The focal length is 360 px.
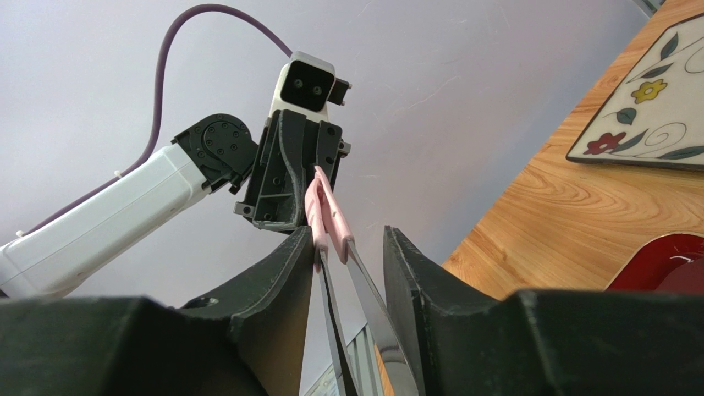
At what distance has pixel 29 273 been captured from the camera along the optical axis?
0.940ft

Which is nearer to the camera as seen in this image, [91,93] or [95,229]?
[95,229]

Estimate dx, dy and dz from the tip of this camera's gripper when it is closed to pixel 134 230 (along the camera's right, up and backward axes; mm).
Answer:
(-193, -13, -171)

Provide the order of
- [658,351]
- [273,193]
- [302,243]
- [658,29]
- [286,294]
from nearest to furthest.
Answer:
1. [658,351]
2. [286,294]
3. [302,243]
4. [273,193]
5. [658,29]

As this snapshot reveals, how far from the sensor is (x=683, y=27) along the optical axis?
42.6 cm

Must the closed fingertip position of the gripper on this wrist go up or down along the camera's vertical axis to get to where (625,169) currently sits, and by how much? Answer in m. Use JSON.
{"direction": "up", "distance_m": 0.048}

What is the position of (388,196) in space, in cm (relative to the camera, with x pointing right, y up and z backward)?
(7.2, 0.0, -62.0)

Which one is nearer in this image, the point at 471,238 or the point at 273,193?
the point at 273,193

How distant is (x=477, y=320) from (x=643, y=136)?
0.466m

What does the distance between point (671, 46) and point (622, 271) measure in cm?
31.7

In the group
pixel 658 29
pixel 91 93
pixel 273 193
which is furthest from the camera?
pixel 91 93

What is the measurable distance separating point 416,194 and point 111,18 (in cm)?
55.7

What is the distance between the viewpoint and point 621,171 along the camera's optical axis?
1.281 ft

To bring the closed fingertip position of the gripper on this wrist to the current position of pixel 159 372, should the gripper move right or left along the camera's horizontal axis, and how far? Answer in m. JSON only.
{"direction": "left", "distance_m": 0.018}

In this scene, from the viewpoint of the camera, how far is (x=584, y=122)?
0.500 m

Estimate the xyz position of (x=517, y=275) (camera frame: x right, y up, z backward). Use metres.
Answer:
(0.206, -0.096, -0.428)

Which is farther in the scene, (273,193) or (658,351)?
(273,193)

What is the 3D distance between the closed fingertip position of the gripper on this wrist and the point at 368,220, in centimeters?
48.1

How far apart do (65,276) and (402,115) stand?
1.600ft

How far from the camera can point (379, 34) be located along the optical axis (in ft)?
1.849

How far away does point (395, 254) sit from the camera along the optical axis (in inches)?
4.30

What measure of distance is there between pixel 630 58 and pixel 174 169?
61.7 cm

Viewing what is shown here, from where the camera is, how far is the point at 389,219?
628 millimetres

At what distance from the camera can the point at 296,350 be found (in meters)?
0.094

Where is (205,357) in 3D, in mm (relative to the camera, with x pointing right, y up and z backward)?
(-18, -21, -45)

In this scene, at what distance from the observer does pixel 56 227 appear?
298 millimetres

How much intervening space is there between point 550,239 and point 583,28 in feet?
1.288
